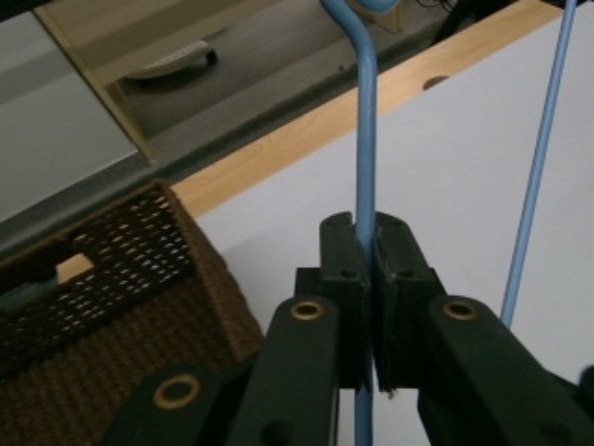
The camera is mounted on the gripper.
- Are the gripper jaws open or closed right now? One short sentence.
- The gripper is closed.
- The dark brown wicker basket at [110, 270] to point [62, 160], how far? Roughly is fine.
- I'd say 116 cm.
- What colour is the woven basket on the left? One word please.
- Brown
- Q: distance between point [0, 374] and point [91, 186]? Roughly is fine.
- It's about 116 cm.
- Point [56, 26] farther than the dark brown wicker basket at [110, 270] by? Roughly is fine.
- Roughly 77 cm farther from the camera.
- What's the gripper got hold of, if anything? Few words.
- A thin blue hanger-like rod
- So how far away from us is point [8, 75] in this picture? Roughly is fine.
- It's roughly 114 cm from the lens.
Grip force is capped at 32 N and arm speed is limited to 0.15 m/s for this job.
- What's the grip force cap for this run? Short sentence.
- The grip force is capped at 32 N.
